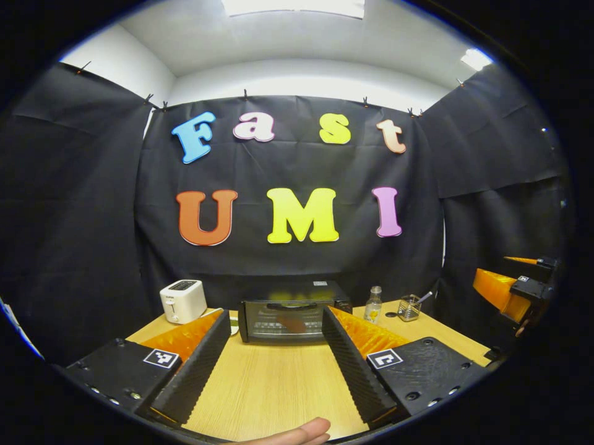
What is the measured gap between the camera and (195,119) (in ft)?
2.84

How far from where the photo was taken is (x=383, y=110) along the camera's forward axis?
1016 millimetres

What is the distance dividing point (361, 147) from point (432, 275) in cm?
93.9

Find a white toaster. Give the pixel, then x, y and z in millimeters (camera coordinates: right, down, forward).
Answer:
[183,301], at (-388, 312, 552)

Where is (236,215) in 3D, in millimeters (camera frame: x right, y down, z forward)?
(-281, -38, 882)

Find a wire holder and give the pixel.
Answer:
[409, 308]

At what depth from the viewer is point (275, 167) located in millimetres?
918

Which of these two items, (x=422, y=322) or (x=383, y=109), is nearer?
(x=422, y=322)

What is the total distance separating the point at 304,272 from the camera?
35.11 inches

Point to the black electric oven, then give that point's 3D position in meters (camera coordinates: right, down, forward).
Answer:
(288, 317), at (-0.019, 0.320, 0.521)

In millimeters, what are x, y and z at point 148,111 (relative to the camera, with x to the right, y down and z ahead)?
(-810, -728, 698)

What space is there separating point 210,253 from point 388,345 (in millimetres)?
893

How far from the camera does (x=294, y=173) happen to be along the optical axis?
92.9 cm

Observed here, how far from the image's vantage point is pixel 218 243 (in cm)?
85.5

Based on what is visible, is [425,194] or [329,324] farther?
[425,194]

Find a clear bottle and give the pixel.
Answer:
(374, 305)

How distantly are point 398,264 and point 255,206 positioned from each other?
31.82 inches

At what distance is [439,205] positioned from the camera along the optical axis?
978mm

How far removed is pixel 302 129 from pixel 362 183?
451 millimetres

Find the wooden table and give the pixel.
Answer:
[270,389]

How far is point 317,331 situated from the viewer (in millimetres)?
529
